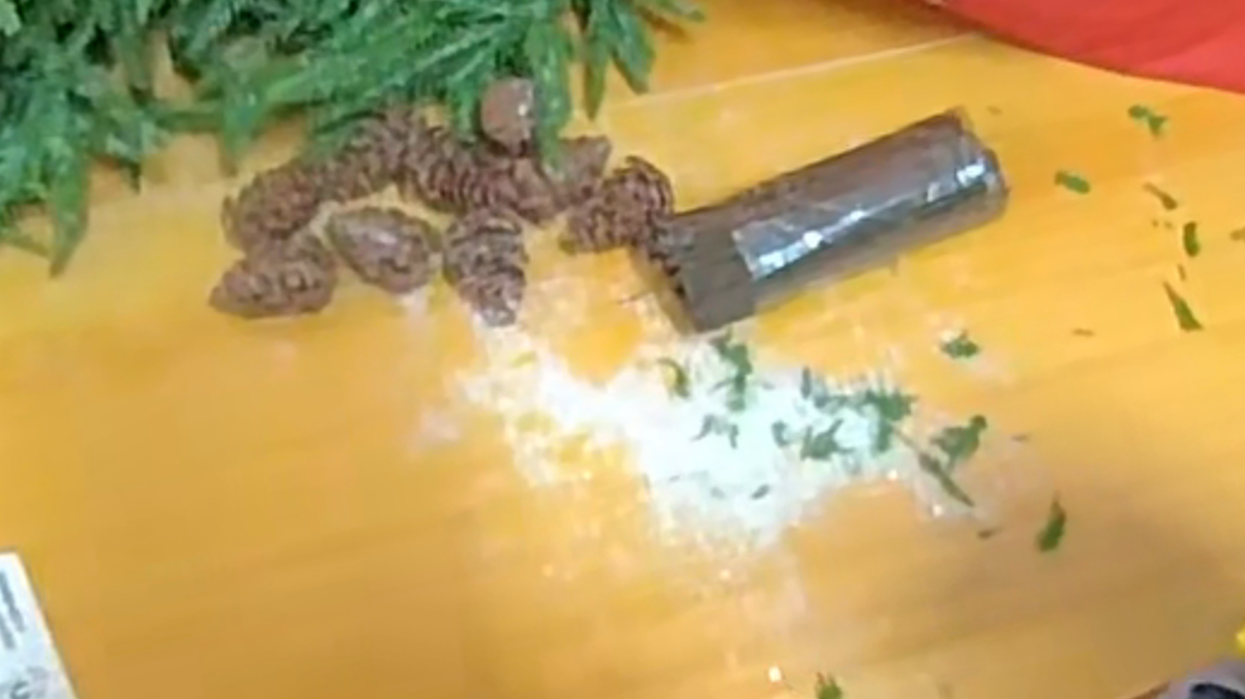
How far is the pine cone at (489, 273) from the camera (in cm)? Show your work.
Opposite edges: (488, 208), (489, 323)
Physical span ≈ 3.5 cm
Span in the image = √((489 - 488)² + (323 - 208)²) = 115 px
Focal length ≈ 1410 px
Distance = focal length · physical span / span in the image = 1410 · 3.5 / 115 = 42.9 cm
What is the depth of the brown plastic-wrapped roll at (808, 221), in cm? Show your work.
Opposite edges: (666, 289), (995, 154)
Physical span ≈ 11.1 cm
Span in the image = √((995 - 666)² + (289 - 154)²) = 356 px
Distance = focal length · physical span / span in the image = 1410 · 11.1 / 356 = 44.0 cm
